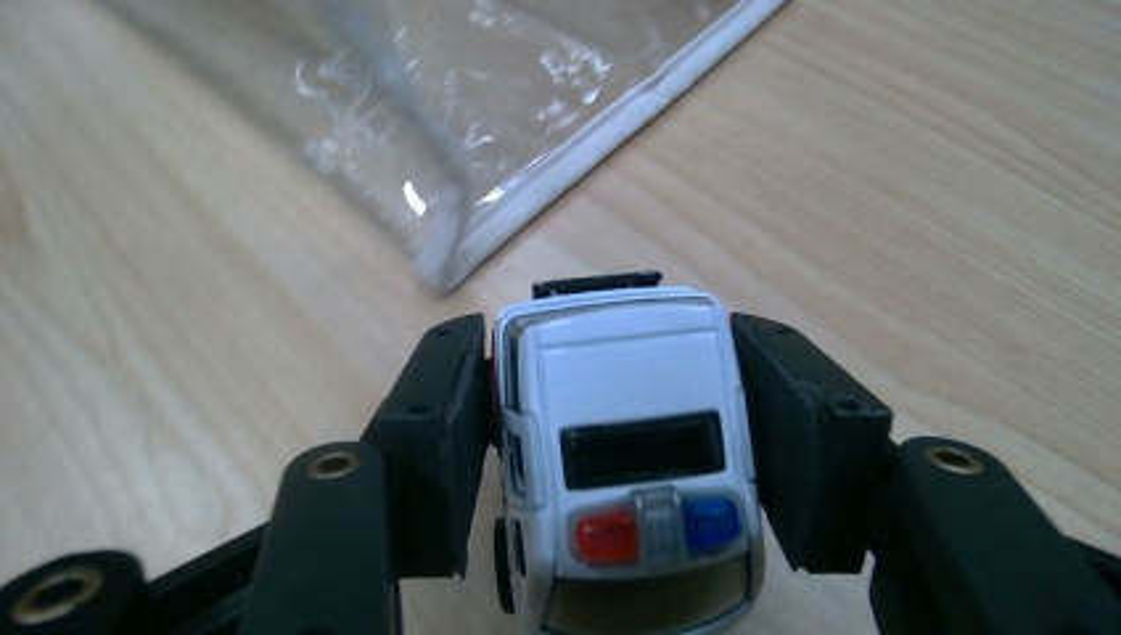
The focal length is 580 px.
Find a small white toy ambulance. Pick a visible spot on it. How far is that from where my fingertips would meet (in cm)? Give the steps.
Where the fingertips would meet: at (604, 361), depth ≈ 11.2 cm
Small white toy ambulance: at (627, 535), depth ≈ 7.1 cm
Forward = object depth − fingertip depth = 7.1 − 11.2 = -4.1 cm
Right of the fingertips ≈ 0.0 cm
Down from the fingertips ≈ 1.9 cm
Total distance = √(forward² + right² + down²) = √((-4.1)² + 0.0² + 1.9²) = 4.5 cm
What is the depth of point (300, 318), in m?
0.142
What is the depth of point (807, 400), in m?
0.071
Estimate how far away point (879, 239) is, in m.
0.159
